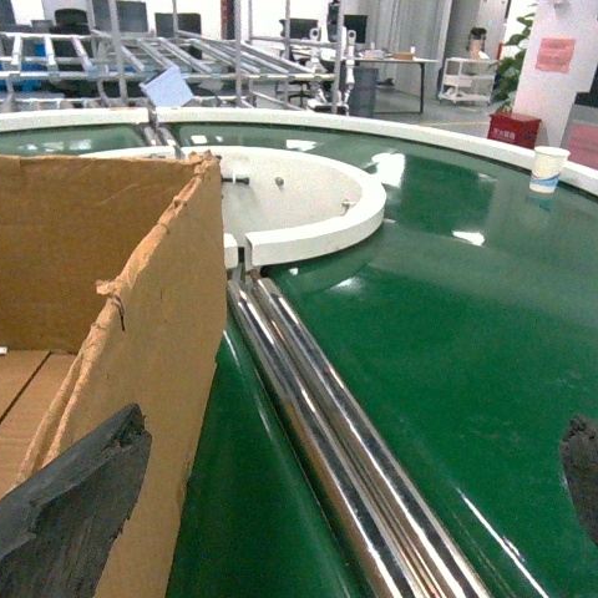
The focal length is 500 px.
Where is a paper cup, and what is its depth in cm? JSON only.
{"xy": [545, 168], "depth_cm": 106.5}
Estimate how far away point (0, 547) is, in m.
0.06
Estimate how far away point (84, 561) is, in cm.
7.7
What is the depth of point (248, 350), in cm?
51.9
